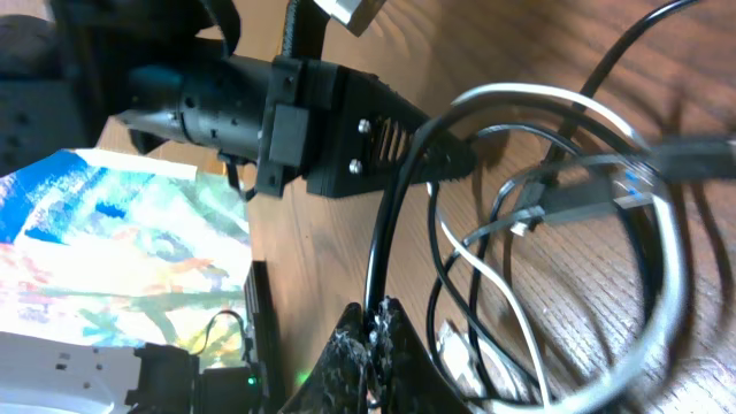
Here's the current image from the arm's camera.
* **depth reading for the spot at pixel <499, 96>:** 204 mm.
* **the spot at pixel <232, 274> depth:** 1082 mm.
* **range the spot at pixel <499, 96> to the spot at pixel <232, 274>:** 1024 mm.
